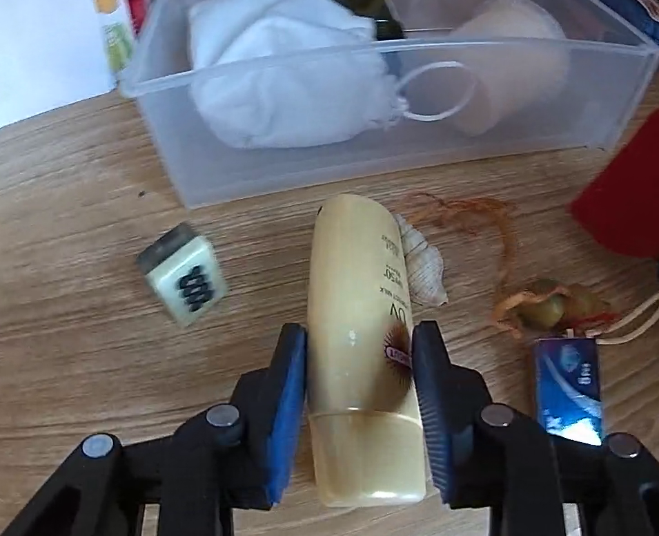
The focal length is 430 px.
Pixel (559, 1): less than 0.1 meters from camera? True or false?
False.
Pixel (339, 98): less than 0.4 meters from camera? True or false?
True.
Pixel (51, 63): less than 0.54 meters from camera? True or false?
True.
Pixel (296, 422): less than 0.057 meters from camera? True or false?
False.
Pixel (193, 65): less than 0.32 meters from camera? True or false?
True.
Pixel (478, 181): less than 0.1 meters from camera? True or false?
False.
